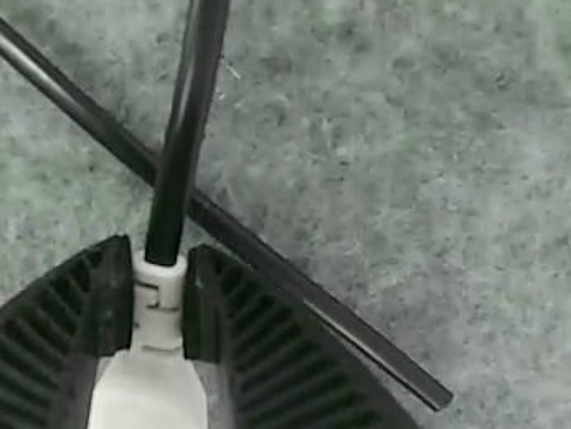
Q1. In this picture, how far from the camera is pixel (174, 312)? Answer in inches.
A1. 5.1 inches

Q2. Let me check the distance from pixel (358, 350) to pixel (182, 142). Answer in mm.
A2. 62 millimeters

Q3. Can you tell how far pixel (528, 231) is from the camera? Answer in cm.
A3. 15.5 centimeters

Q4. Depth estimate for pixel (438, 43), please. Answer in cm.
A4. 14.4 centimeters

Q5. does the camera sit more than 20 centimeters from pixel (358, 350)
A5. No

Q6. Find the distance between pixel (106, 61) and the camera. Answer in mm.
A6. 134 millimeters

